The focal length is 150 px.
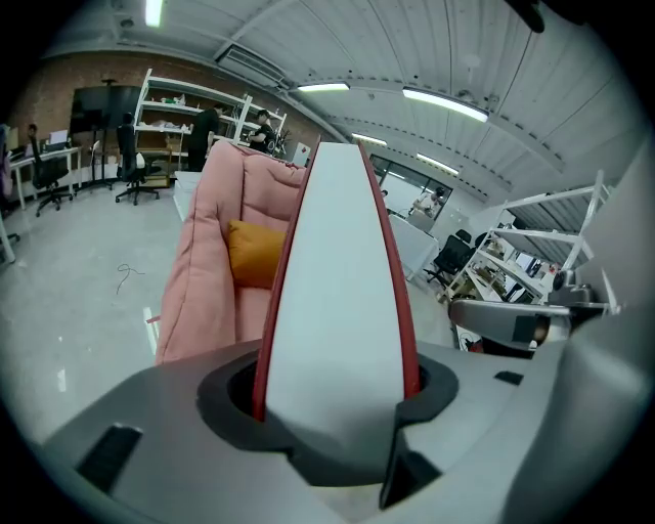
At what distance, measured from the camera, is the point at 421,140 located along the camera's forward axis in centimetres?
301.8

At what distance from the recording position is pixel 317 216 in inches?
3.78

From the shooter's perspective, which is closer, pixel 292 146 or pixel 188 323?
pixel 188 323

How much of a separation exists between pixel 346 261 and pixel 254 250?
41.2 cm

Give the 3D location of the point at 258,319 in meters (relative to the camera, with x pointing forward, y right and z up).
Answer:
(0.415, -0.202, -0.169)

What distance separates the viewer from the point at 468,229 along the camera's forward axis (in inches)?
145.64

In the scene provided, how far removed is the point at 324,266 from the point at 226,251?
0.434m

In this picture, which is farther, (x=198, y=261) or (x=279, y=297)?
(x=198, y=261)

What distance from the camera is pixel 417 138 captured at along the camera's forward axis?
10.005 ft

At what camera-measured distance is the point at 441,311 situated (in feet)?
6.147

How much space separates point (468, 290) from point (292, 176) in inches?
109.77

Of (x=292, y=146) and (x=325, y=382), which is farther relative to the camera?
(x=292, y=146)

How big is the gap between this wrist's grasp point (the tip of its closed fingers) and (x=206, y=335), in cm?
22.5

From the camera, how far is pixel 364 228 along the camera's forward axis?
3.61 inches

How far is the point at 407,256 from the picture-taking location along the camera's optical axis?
215.0 cm

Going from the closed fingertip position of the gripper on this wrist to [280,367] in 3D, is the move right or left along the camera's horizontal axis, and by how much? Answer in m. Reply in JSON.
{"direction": "left", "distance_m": 0.026}

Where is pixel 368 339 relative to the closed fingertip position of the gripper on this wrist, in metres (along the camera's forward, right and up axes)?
(-0.052, 0.009, 0.022)

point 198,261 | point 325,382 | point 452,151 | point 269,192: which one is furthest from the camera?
point 452,151

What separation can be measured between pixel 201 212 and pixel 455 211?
585.4 cm

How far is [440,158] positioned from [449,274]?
309.8cm

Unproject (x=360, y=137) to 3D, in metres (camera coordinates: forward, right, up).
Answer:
(4.225, 1.096, 4.103)

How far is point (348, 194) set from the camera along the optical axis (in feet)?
0.349

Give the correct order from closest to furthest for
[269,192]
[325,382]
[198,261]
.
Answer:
[325,382]
[198,261]
[269,192]

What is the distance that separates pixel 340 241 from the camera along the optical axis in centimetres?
8.6

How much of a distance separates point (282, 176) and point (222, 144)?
0.818 ft

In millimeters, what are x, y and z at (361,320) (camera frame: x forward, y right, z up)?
(62, 14, -25)

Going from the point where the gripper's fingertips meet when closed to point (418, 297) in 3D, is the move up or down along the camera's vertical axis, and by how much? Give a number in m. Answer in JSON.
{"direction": "down", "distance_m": 0.446}
